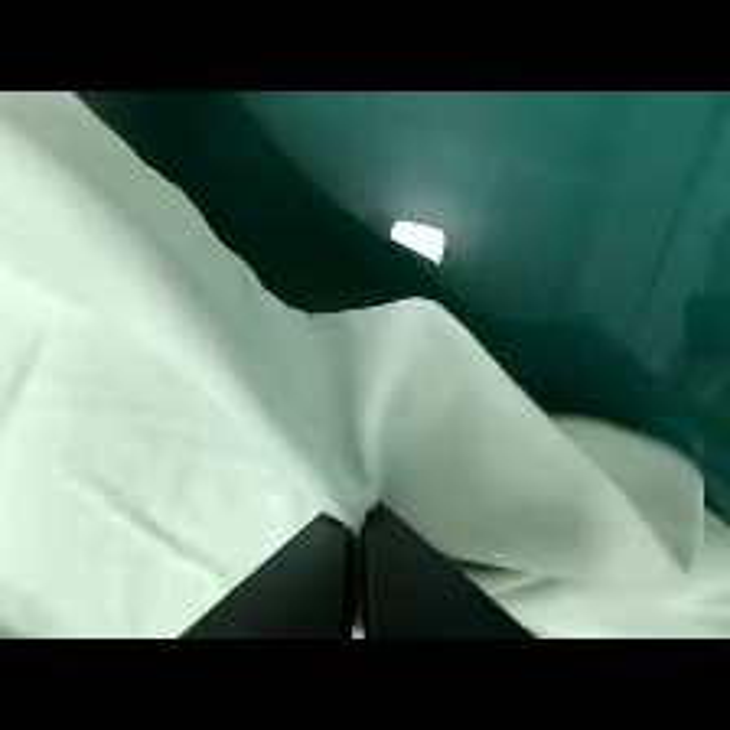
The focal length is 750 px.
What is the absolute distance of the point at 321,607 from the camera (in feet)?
0.383

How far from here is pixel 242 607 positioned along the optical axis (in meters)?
0.112

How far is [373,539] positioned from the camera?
5.51 inches

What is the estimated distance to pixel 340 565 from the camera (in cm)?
13.4

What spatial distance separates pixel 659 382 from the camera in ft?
0.995

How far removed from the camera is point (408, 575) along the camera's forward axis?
12.2cm

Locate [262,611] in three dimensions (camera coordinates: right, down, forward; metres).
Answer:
(-0.008, 0.031, 0.111)

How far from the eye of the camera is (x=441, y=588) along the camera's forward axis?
11.8 cm

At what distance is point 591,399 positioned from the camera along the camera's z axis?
31.4cm

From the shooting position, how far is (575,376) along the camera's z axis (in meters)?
0.316
